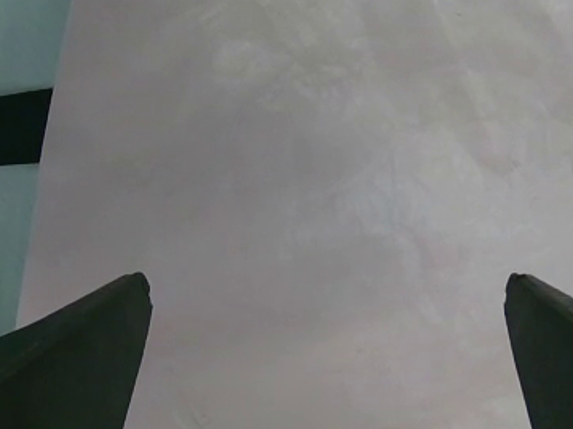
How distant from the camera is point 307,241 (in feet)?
0.755

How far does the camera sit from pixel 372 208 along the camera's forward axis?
0.225 m

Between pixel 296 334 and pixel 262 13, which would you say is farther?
pixel 296 334

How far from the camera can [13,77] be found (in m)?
0.206

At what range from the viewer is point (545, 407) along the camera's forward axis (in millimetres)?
119

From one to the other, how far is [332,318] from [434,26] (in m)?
0.115

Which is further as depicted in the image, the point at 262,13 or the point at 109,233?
the point at 109,233

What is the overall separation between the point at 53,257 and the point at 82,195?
0.093ft

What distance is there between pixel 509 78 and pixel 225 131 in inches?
3.83

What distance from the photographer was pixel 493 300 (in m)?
0.243

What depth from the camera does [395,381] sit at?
259 mm

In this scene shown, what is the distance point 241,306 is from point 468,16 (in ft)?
0.433

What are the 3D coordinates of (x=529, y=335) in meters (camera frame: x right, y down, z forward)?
(0.052, 0.026, 0.129)

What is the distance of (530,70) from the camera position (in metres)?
0.205

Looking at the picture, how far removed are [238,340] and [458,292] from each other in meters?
0.088

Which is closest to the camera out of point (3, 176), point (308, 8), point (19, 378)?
point (19, 378)

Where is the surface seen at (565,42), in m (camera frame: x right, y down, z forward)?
(0.093, -0.057, 0.201)

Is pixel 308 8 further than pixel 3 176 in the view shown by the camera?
No

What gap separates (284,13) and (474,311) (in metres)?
0.136

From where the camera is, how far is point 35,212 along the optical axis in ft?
0.745

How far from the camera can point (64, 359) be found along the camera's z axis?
0.106 metres

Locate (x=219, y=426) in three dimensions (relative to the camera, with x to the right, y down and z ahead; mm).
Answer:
(-28, 90, 266)

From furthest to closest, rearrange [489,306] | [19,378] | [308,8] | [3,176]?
[489,306]
[3,176]
[308,8]
[19,378]
